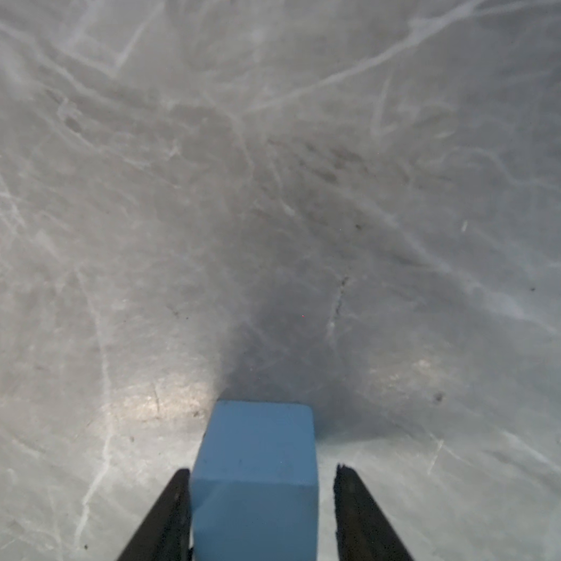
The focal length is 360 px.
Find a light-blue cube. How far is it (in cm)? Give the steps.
Pixel: (257, 471)
Edge pixels: (191, 492), (318, 497)
Size in the image = √((318 − 191)² + (497 − 492)²) = 127 px
Real size ≈ 2.9 cm
Distance from the camera = focal length × real size ÷ size in the image = 360 × 2.9 ÷ 127 = 8.2 cm
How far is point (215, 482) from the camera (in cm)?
8.2
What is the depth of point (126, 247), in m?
0.101
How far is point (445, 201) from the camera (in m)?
0.093
